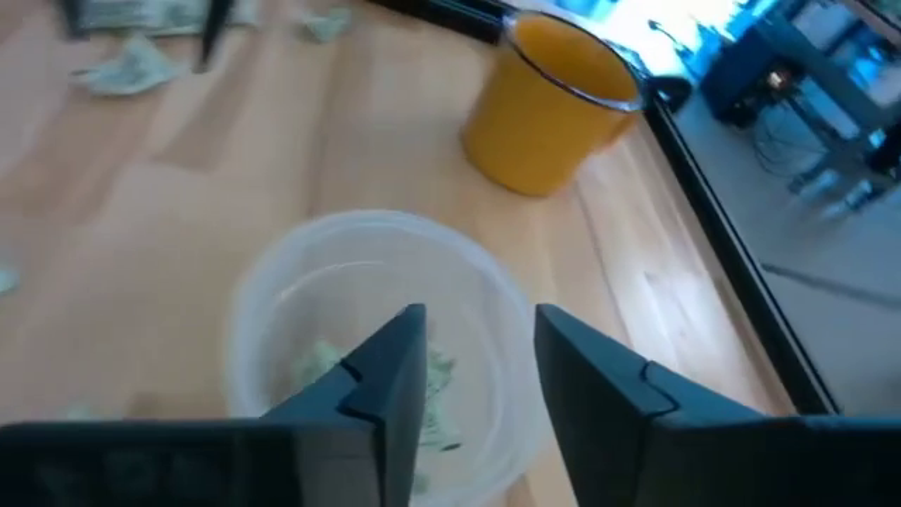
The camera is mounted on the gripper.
To pan the camera from the amber cup at [552, 102] toward the translucent cup at [338, 299], which way should it turn, right or left?
Answer:
left
From the wrist camera's view, on which side of the gripper, right or left, could another object sit without sharing the translucent cup at [338, 299]'s side?
Answer:
right
For the amber cup at [552, 102] and the translucent cup at [338, 299] to be equally far from the camera by moving only the translucent cup at [338, 299], should the translucent cup at [338, 299] go toward the camera or away from the camera?
Answer:
away from the camera
A robot must reject the incorrect claim about distance to the camera. Which does it reject: the translucent cup at [338, 299] is nearer or the amber cup at [552, 102] is nearer?
Answer:
the amber cup is nearer
